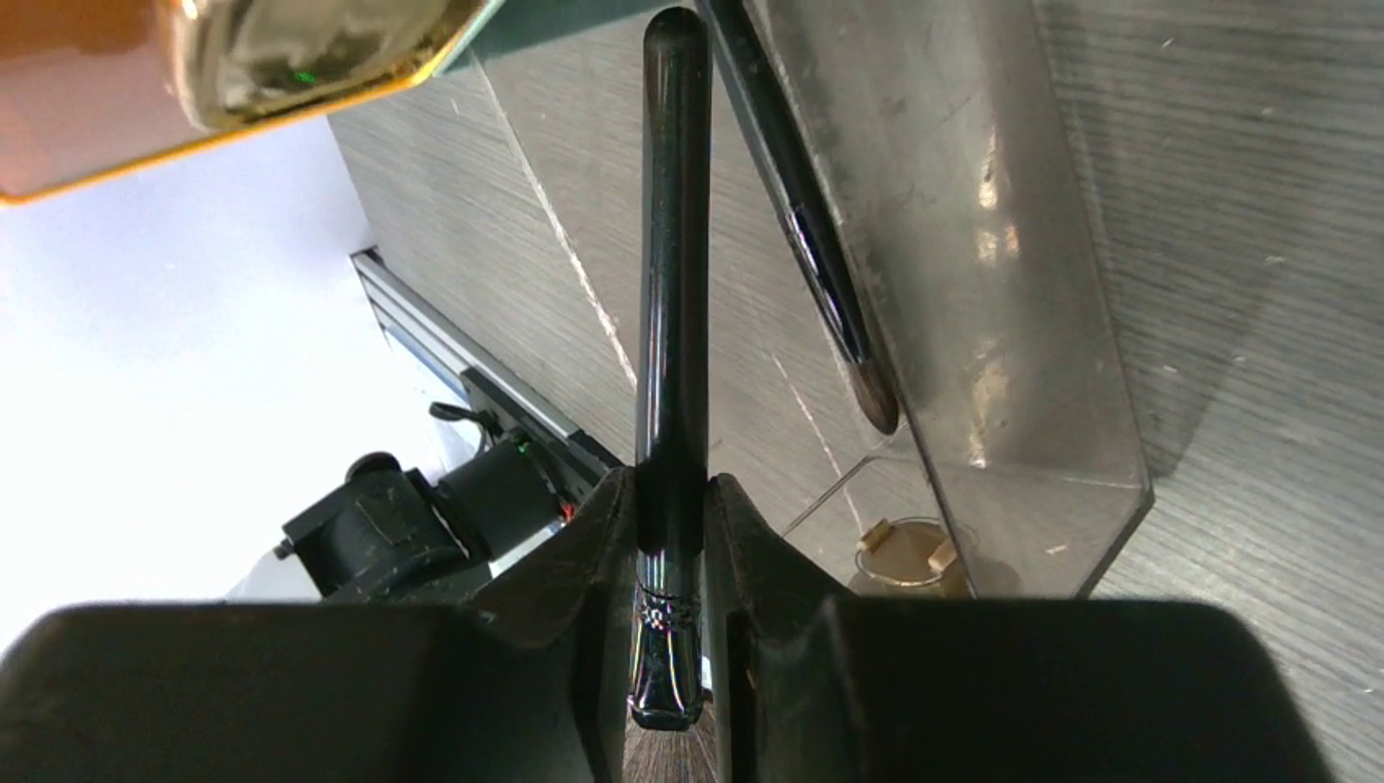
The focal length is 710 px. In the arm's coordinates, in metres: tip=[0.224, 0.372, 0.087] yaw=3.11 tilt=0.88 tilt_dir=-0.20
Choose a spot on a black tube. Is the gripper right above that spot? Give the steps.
Black tube: pixel (669, 447)
Spot straight below the gripper: (863, 361)
Error right in the image ≈ 0.006 m (as if seen from straight overhead; perspective puts the point's pixel left of the landing spot)
Error up in the image ≈ 0.020 m (as if seen from straight overhead; perspective puts the point's pixel below the landing spot)
Image right, in the arm's axes = (cos(yaw), sin(yaw)) = (cos(3.11), sin(3.11)) = (-1.000, 0.032)
Image up, in the arm's axes = (-sin(yaw), cos(yaw)) = (-0.032, -1.000)
Move = error right × image right + error up × image up = 0.006 × (-1.000, 0.032) + 0.020 × (-0.032, -1.000) = (-0.007, -0.020) m
New position = tip + move = (0.224, 0.372) + (-0.007, -0.020) = (0.217, 0.352) m
Distance to move = √((-0.007)² + (-0.020)²) = 0.021 m
Lined up (within 0.02 m)? 0.021 ≥ 0.02, so no
